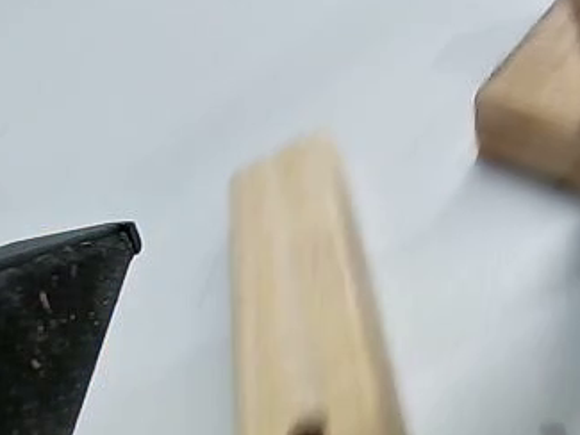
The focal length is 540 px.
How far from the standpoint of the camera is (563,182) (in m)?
0.142

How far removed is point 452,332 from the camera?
133 millimetres

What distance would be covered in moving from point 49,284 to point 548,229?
0.119 metres

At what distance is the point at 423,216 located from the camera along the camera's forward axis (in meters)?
0.159

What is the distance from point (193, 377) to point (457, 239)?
0.277 feet

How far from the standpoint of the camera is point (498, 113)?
0.145 meters

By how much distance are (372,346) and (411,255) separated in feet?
0.127

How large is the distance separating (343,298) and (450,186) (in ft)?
0.188

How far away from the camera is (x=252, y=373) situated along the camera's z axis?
0.130 metres

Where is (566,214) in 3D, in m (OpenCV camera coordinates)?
(0.076, -0.001, 0.139)

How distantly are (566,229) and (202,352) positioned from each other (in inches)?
4.30

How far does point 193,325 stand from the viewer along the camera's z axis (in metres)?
0.173

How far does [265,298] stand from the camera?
141 mm

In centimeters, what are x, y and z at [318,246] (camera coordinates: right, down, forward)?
(0.8, 0.8, 14.3)

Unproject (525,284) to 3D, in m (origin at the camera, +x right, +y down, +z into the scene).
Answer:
(0.061, 0.018, 0.133)

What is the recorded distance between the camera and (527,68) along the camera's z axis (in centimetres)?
14.7

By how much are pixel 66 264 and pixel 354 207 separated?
0.104 m

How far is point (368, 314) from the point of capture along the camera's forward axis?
0.132m
